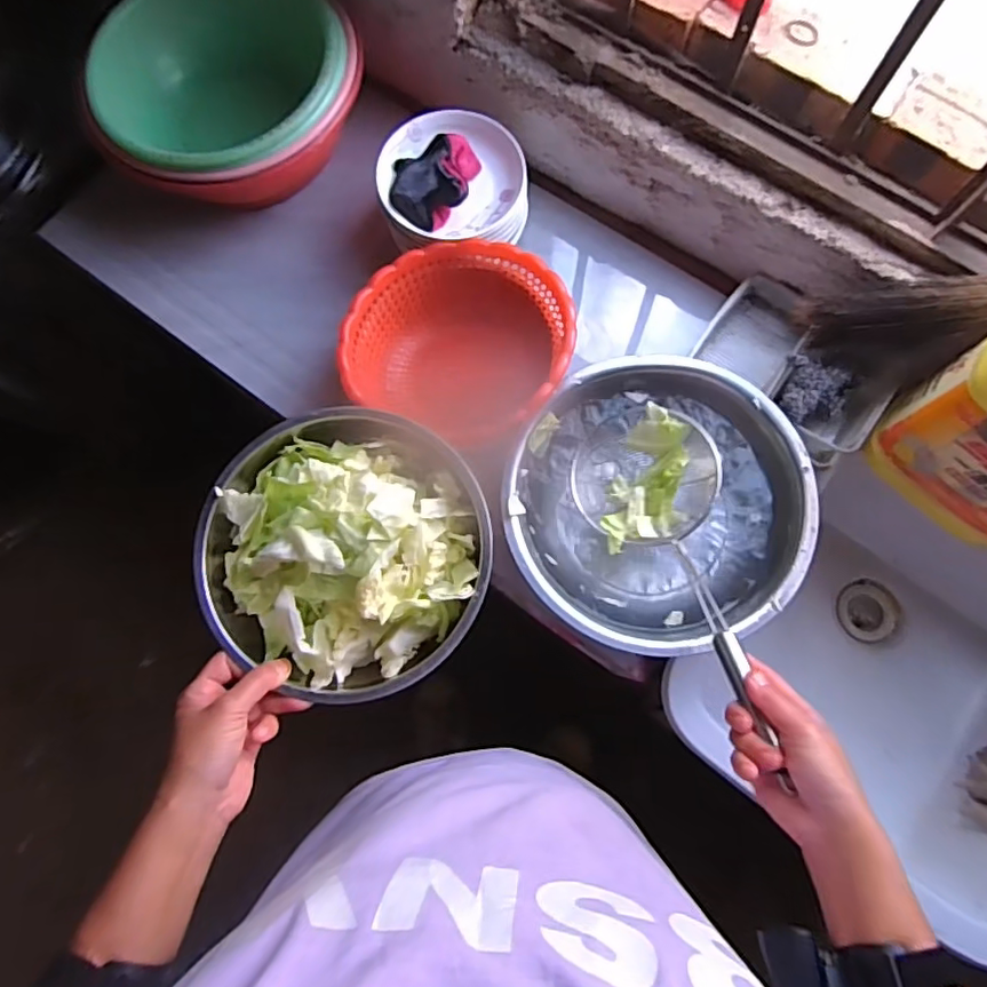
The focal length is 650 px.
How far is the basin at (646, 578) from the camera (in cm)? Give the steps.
Edge pixels: (501, 510), (820, 512)
Real size: about 35.0 cm
Size in the image = sqrt((820 - 501)^2 + (512 - 510)^2) = 319 px
Distance = focal length * real size / size in the image = 650 * 35.0 / 319 = 71.3 cm
